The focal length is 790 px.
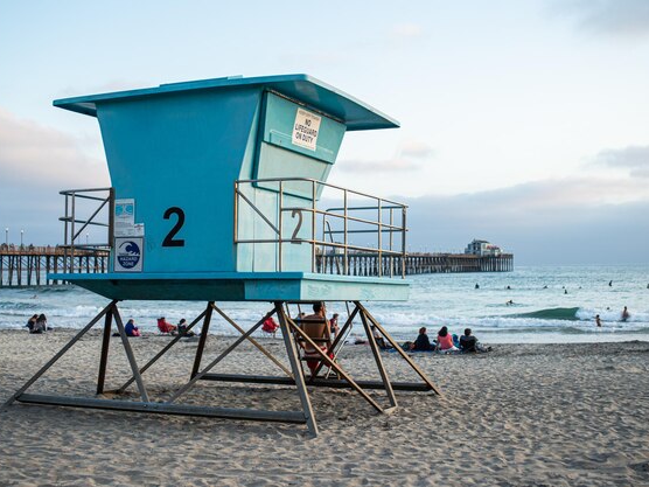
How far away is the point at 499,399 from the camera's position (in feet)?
38.0

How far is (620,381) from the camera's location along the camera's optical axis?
13466mm

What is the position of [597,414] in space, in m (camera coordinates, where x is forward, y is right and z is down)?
(10.29, 3.52, 2.20)

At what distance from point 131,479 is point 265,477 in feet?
3.81

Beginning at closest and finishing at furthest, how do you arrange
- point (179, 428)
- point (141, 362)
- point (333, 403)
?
point (179, 428) < point (333, 403) < point (141, 362)

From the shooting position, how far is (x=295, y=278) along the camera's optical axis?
8.48 metres

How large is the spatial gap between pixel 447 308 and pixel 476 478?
1785 inches

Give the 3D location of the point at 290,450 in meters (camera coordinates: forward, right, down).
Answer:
(8.12, -0.35, 2.12)

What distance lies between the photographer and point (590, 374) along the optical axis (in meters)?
14.8

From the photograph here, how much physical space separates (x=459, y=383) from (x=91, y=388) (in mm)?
6159

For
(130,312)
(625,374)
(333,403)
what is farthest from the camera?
(130,312)

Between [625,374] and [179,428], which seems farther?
[625,374]

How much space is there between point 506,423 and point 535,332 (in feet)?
85.1

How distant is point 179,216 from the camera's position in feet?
31.2

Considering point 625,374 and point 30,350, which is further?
point 30,350

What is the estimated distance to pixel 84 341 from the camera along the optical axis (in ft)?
79.8

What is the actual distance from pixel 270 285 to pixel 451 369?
850 centimetres

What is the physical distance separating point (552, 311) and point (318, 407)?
119 ft

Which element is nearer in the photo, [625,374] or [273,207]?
[273,207]

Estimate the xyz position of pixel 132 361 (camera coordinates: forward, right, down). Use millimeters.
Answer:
(9842, -2399, 1473)

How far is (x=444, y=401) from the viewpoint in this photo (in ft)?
37.7

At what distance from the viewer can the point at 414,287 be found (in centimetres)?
7817

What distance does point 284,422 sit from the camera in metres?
9.09
